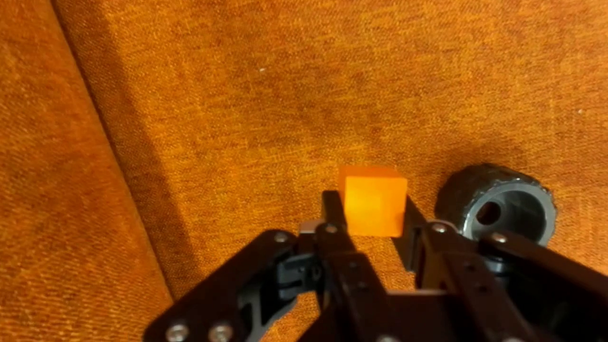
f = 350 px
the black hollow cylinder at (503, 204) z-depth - 21 cm.
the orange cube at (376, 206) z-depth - 15 cm.
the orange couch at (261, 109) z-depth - 20 cm.
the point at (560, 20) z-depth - 20 cm.
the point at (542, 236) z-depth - 19 cm.
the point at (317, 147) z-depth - 21 cm.
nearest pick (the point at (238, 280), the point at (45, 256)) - The point at (238, 280).
